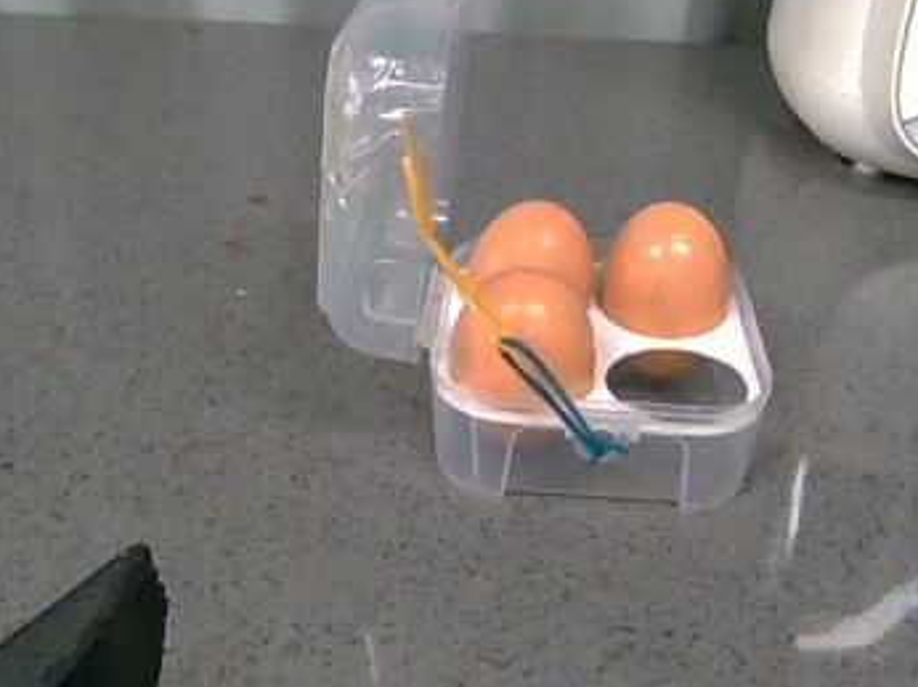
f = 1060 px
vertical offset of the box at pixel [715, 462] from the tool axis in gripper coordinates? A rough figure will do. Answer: down by 106 millimeters
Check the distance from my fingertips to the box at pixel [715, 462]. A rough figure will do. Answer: 207 millimeters
